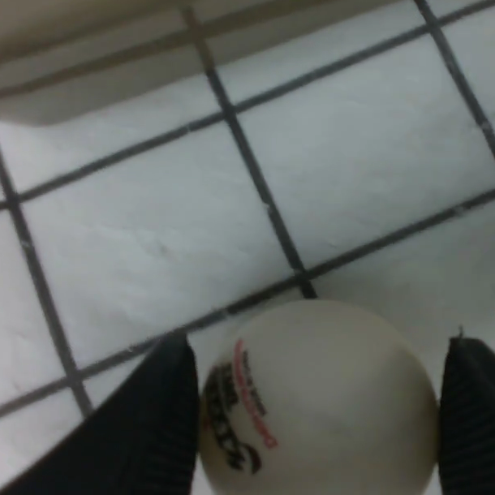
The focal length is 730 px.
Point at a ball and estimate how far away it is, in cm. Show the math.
Position in the image: (318, 398)
Opposite edges: (201, 397), (435, 397)
Size in pixels = 435 - 201 = 234 px
Actual size: about 3.7 cm
Distance = focal length * actual size / size in pixels = 730 * 3.7 / 234 = 11.5 cm
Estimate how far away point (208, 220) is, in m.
0.152
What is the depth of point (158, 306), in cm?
14.7
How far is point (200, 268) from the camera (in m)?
0.149
